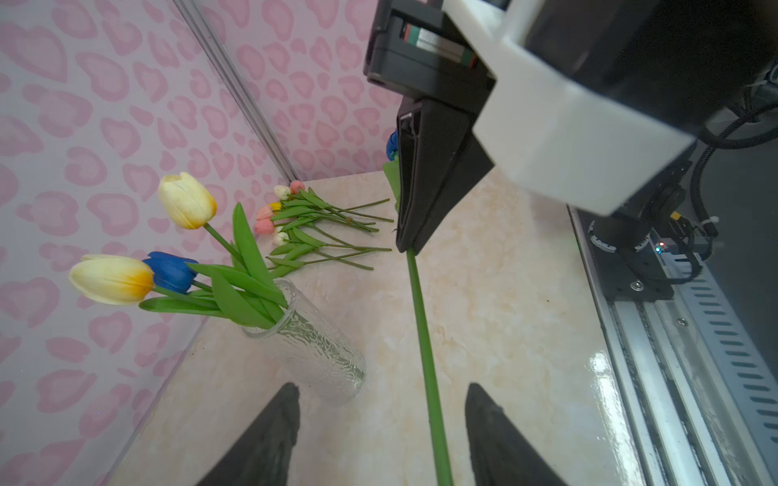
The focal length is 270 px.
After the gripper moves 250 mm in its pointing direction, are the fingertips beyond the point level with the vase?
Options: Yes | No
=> Yes
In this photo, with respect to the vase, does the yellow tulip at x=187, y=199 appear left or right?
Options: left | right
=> left
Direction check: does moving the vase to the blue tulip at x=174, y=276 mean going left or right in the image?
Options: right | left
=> left
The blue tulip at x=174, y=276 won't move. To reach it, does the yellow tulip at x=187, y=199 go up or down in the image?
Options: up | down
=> down
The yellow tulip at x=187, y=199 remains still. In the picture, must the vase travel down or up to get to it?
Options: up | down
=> up
